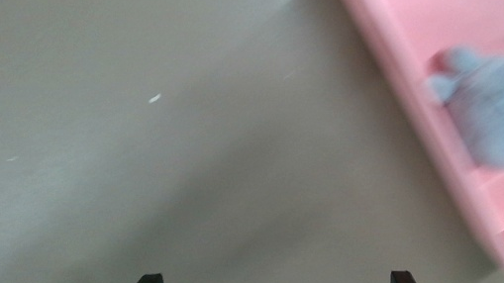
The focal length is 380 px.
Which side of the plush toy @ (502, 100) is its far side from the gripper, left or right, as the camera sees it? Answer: right
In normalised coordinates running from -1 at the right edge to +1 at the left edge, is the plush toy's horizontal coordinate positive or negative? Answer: negative
